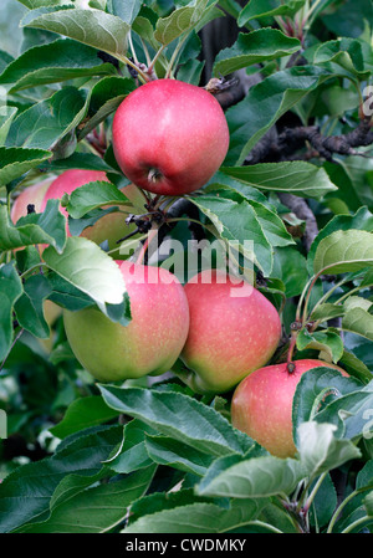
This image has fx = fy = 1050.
**Straight-line distance, the cluster of apples at [158, 300] to the green leaf at [178, 418], in inches?**
3.7 inches

**Where along the depth axis is the yellow-green apple at [139, 333], counting from the camera, in inches?**
25.0 inches

**quick check: the green leaf at [178, 418] or the apple stem at [291, 353] closer to cam?**
the green leaf

**Where along the depth axis is the cluster of apples, counting from the camera, in inches?**
25.3 inches

**What's the distance from my viewpoint to pixel [239, 329], in inches?**
26.8 inches

**How far away from the viewer does pixel [110, 353] sit, in inches?**
25.1 inches

